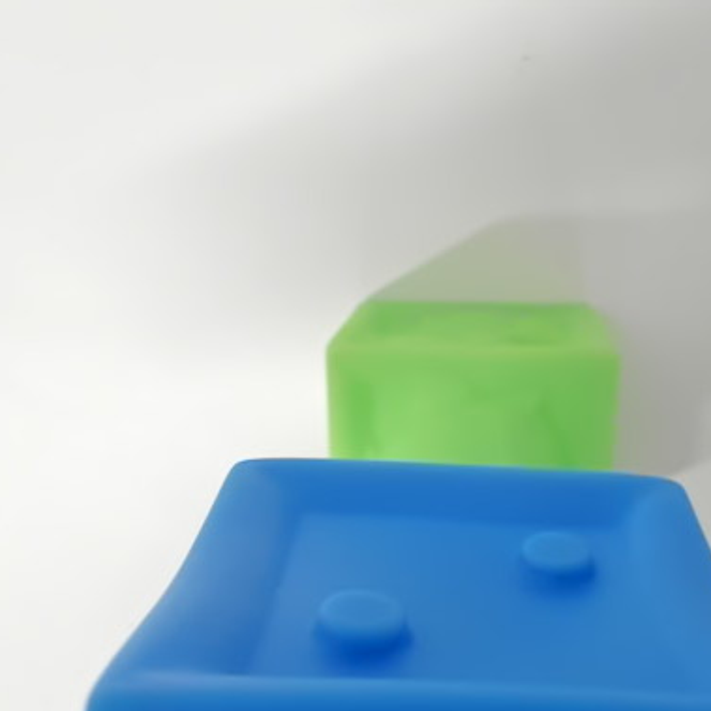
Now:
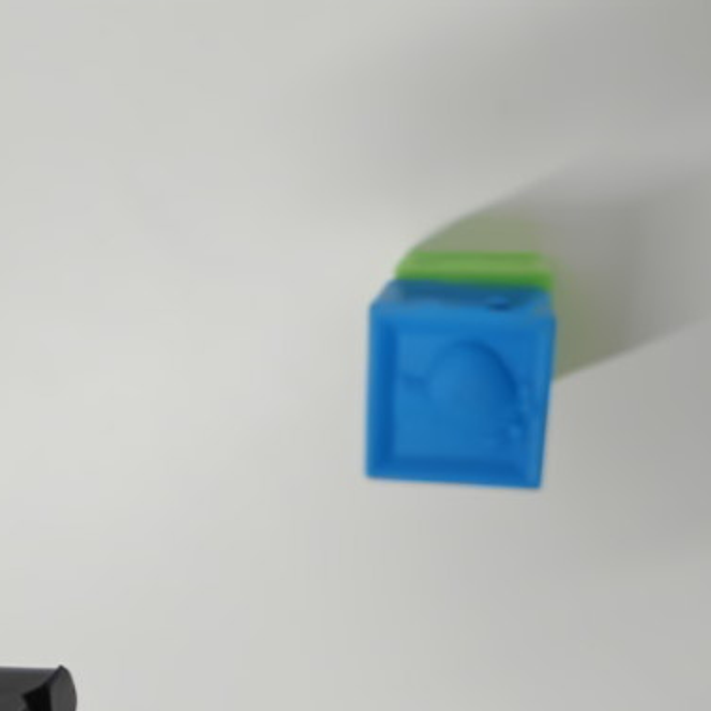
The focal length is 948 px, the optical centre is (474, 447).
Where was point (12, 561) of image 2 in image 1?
out of view
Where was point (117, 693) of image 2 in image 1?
out of view
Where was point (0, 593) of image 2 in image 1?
out of view
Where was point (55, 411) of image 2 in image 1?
out of view
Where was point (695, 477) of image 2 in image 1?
out of view
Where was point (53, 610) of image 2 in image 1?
out of view
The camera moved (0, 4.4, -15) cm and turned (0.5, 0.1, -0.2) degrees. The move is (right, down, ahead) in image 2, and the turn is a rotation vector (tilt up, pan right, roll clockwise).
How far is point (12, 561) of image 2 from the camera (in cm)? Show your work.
In image 1: out of view, so can't triangulate
Depth by eye: about 40.6 cm
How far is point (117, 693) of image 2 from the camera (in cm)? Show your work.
In image 1: out of view, so can't triangulate
Depth by eye: about 42.4 cm
